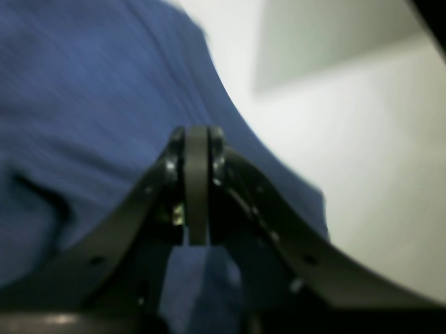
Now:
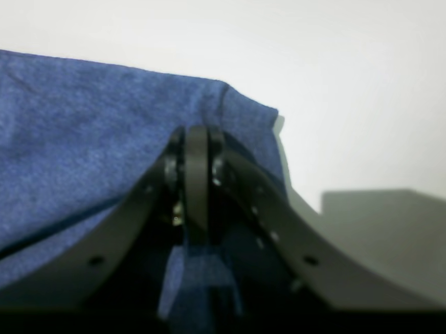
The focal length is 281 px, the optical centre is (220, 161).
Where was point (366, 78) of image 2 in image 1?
[229, 27]
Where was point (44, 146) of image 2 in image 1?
[42, 18]
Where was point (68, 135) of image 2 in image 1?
[61, 15]
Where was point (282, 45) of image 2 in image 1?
[194, 2]
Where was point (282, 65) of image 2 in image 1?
[193, 11]
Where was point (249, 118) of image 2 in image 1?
[172, 31]
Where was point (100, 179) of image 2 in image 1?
[81, 42]
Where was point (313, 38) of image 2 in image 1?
[209, 3]
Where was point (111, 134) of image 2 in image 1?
[91, 21]
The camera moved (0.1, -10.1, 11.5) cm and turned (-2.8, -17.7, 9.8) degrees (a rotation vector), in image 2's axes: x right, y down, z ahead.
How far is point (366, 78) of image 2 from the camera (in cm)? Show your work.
In image 1: (229, 27)
Lens distortion: small
With the camera's turn undone = (229, 27) rotated by (2.8, 17.7, -9.8) degrees = (294, -4)
Disparity in y = -4 - 78 = -82 px
Pixels from centre = -4 - 161 = -165 px
Depth = (focal length × move down - pixels from centre × move ahead) / disparity = (281 × (-10.1) - (-165) × 11.5) / (-82) = (-2838.1 - (-1897.5)) / (-82) = -940.6 / (-82) = 11.5 cm
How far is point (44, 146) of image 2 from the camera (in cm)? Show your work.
In image 1: (42, 18)
Lens distortion: small
With the camera's turn undone = (42, 18) rotated by (2.8, 17.7, -9.8) degrees = (125, 44)
Disparity in y = 44 - 146 = -102 px
Pixels from centre = 44 - 161 = -117 px
Depth = (focal length × move down - pixels from centre × move ahead) / disparity = (281 × (-10.1) - (-117) × 11.5) / (-102) = (-2838.1 - (-1345.5)) / (-102) = -1492.6 / (-102) = 14.6 cm
